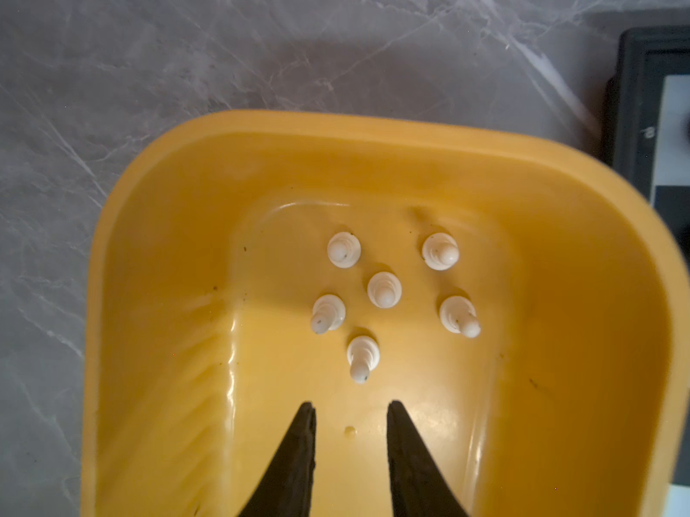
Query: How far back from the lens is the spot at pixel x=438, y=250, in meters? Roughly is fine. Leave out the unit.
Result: 0.13
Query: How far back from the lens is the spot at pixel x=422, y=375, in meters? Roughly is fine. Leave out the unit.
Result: 0.14
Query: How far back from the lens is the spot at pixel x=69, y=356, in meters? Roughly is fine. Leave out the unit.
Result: 0.18
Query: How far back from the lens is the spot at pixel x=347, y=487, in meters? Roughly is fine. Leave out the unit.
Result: 0.15
